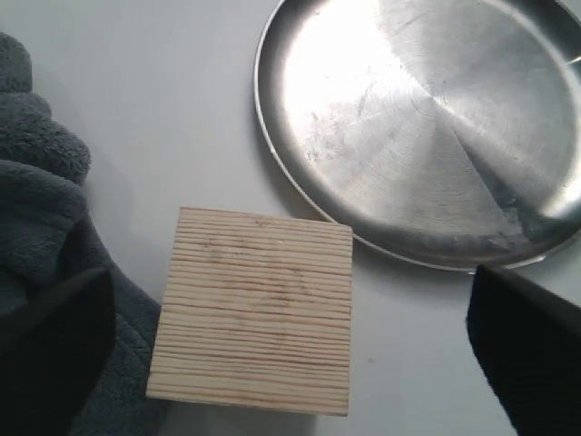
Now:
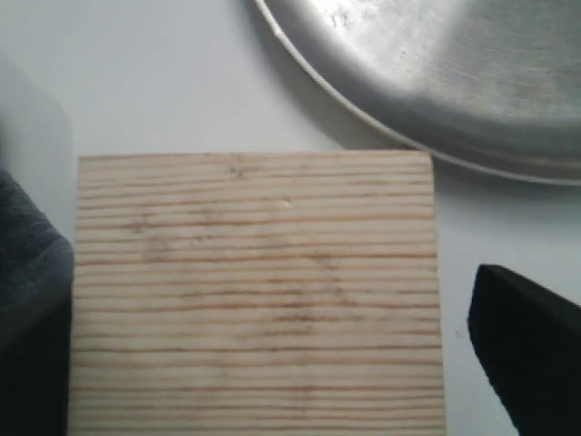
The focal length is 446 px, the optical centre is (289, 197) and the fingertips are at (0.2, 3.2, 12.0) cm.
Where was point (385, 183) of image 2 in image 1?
[330, 237]
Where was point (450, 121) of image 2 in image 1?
[372, 223]
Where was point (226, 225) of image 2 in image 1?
[250, 249]
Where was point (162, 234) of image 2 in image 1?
[218, 249]
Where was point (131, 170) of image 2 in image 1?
[206, 216]
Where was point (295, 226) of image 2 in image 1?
[284, 253]
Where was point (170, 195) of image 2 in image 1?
[224, 231]
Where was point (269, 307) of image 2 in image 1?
[268, 291]
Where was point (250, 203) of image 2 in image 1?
[263, 239]
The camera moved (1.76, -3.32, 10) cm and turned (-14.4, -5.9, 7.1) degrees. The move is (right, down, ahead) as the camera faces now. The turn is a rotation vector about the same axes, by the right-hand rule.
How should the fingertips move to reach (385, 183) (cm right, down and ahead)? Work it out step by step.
In image 1: (330, 237)
Lens distortion: small
With the camera's turn undone = (330, 237) rotated by (14.4, 5.9, -7.1) degrees = (375, 116)
Parallax in y = 116 - 183 = -67 px
Pixels from centre = 116 - 197 = -81 px
Depth = (focal length * move down - pixels from centre * move ahead) / parallax = (446 * (-3.32) - (-81) * 10) / (-67) = (-1480.72 - (-810)) / (-67) = -670.72 / (-67) = 10.0 cm
Right of the camera = (x - centre x) * depth / focal length = (385 - 289) * 10.0 / 446 = 2.2 cm
Down from the camera = (y - centre y) * depth / focal length = (183 - 197) * 10.0 / 446 = -0.3 cm
From the fingertips = (right, down, depth) - fingertips = (2.2, -0.3, 10.0) - (0.2, 3.2, 12.0) = (2.0, -3.5, -2.0) cm
Is that point where the fingertips would close? no
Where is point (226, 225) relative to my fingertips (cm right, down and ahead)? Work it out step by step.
In image 1: (250, 249)
Lens distortion: small
With the camera's turn undone = (250, 249) rotated by (14.4, 5.9, -7.1) degrees = (296, 138)
Parallax in y = 138 - 225 = -87 px
Pixels from centre = 138 - 197 = -59 px
Depth = (focal length * move down - pixels from centre * move ahead) / parallax = (446 * (-3.32) - (-59) * 10) / (-87) = (-1480.72 - (-590)) / (-87) = -890.72 / (-87) = 10.2 cm
Right of the camera = (x - centre x) * depth / focal length = (226 - 289) * 10.2 / 446 = -1.4 cm
Down from the camera = (y - centre y) * depth / focal length = (225 - 197) * 10.2 / 446 = 0.6 cm
From the fingertips = (right, down, depth) - fingertips = (-1.4, 0.6, 10.2) - (0.2, 3.2, 12.0) = (-1.6, -2.6, -1.8) cm
Is that point where the fingertips would close? no
